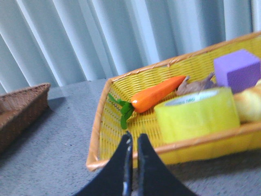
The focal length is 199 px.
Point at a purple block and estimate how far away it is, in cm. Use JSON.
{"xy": [236, 69], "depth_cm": 34.7}
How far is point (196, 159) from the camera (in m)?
0.269
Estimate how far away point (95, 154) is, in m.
0.269
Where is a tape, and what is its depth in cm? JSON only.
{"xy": [198, 114], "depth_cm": 24.1}
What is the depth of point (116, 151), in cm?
9.1
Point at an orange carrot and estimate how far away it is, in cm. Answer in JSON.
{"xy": [158, 94], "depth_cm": 41.7}
